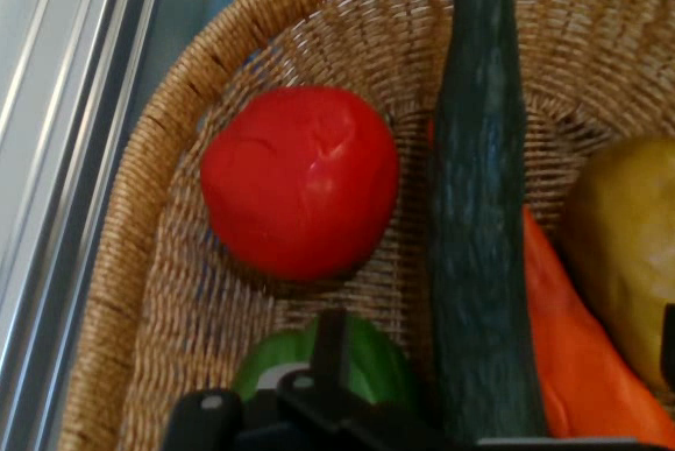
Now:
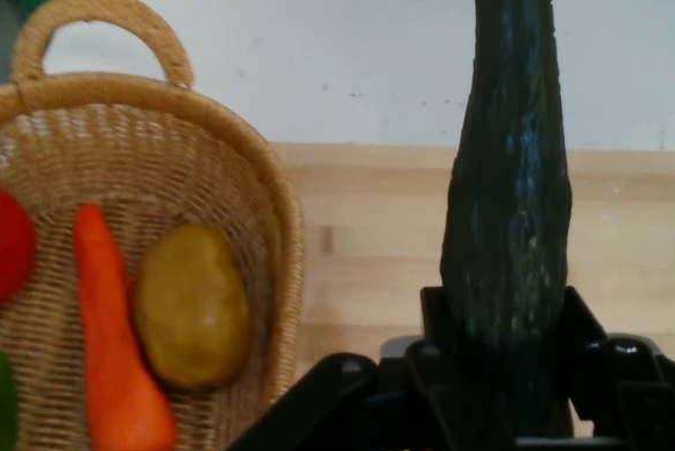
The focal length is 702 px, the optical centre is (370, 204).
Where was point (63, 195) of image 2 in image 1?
[395, 99]
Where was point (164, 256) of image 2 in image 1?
[628, 194]
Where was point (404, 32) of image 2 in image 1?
out of view
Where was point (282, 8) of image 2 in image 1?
out of view
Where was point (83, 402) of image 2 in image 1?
hidden
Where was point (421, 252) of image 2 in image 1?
out of view
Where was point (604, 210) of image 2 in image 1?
out of view
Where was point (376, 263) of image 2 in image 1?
out of view
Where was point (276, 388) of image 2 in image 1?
out of view
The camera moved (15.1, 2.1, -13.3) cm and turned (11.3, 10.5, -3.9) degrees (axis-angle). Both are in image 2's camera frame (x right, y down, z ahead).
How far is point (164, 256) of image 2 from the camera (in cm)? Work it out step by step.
Match in image 1: (628, 194)
Lens distortion: small
Corrected for the turn = (628, 194) rotated by (-11.3, -10.5, 3.9) degrees = (488, 344)
Parallax in x = 488 - 164 = 324 px
Pixels from centre = 488 - 370 = 118 px
Depth = (focal length · move right - pixels from centre · move ahead) / parallax = (702 · 15.1 - 118 · (-13.3)) / 324 = (10600.2 - (-1569.4)) / 324 = 12169.6 / 324 = 37.6 cm
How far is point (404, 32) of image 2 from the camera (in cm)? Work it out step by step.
Match in image 1: out of view, so can't triangulate
Depth ≈ 58.9 cm
